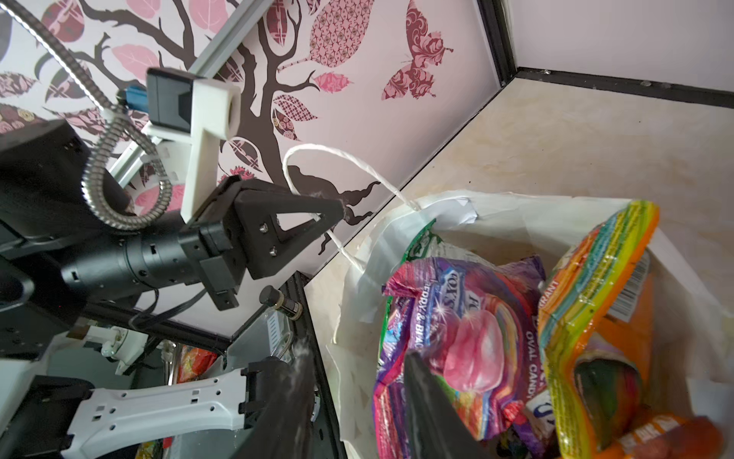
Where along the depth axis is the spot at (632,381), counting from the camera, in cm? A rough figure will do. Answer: 13 centimetres or so.
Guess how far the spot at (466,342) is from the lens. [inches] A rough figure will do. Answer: Approximately 6 inches.
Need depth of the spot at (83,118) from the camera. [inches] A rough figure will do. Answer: Close to 16 inches.
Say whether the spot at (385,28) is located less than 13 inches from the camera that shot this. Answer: No.
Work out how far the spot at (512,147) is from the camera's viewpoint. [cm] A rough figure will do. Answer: I'd say 51 centimetres.
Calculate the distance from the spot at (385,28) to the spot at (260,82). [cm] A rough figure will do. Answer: Just about 27 centimetres.
